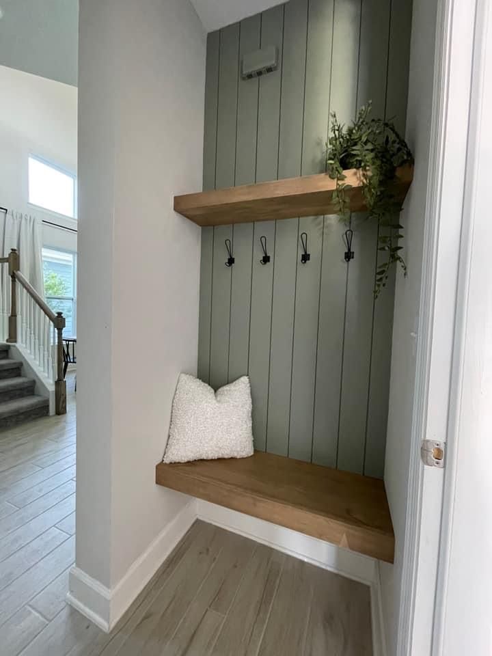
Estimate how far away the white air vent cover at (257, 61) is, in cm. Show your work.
Edges: (240, 69), (278, 56)
True size: about 19.0 cm
Apparent size = sqrt((278 - 240)^2 + (69 - 56)^2) = 40 px
Focal length: about 280 px
Depth = focal length * true size / apparent size = 280 * 19.0 / 40 = 133.0 cm
